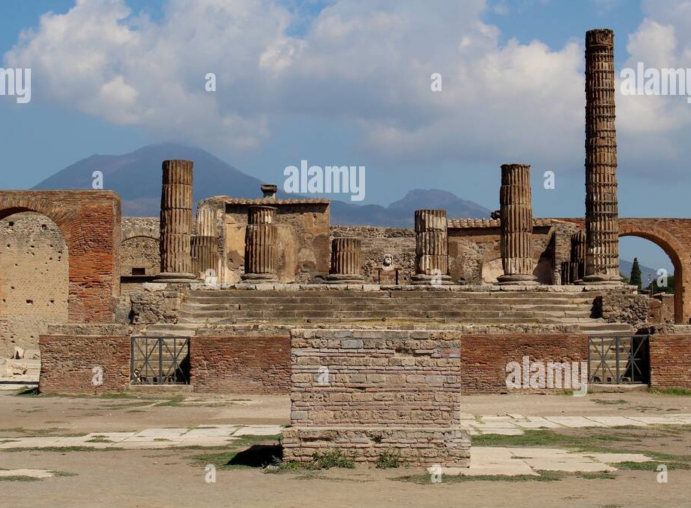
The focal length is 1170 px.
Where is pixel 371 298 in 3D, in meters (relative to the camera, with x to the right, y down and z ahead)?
(0.57, 0.98, 26.03)

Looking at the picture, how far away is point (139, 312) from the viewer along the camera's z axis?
2496 centimetres

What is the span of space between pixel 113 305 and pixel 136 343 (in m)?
3.37

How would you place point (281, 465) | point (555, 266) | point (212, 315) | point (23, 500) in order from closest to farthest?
point (23, 500)
point (281, 465)
point (212, 315)
point (555, 266)

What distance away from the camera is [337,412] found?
11.1 m

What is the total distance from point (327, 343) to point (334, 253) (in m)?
22.3

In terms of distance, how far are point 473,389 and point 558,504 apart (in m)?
12.5

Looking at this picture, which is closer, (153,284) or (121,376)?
(121,376)

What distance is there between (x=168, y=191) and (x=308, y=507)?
72.3 ft

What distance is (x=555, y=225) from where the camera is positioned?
42664 millimetres

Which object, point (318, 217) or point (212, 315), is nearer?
point (212, 315)

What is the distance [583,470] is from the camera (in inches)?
440

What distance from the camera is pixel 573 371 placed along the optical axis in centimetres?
2163

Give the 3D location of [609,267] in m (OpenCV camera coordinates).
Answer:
(6.75, 0.34, 30.17)

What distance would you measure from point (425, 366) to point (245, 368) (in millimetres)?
10619

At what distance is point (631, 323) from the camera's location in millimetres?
25285

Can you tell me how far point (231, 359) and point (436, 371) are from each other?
35.1 feet

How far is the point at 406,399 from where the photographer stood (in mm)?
11101

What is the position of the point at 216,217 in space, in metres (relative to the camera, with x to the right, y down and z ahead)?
(-4.63, -1.32, 42.00)

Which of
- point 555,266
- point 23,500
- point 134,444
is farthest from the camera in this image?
point 555,266

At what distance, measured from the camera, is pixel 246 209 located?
141 feet

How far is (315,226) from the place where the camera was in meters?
42.2

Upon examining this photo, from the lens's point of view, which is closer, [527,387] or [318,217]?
[527,387]
